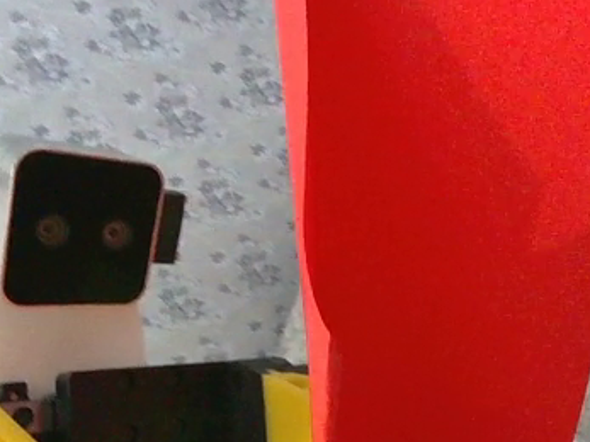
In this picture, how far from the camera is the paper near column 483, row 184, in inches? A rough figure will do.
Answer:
Approx. 3 in.
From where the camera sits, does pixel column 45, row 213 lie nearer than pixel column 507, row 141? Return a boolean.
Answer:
False
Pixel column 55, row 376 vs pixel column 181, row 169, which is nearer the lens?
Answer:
Pixel column 55, row 376.
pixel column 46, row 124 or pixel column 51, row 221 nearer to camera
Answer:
Pixel column 51, row 221.
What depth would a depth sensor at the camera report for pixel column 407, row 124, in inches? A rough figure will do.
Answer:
Approx. 3 in.
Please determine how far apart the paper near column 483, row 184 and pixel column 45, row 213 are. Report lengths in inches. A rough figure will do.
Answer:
Approx. 5 in.
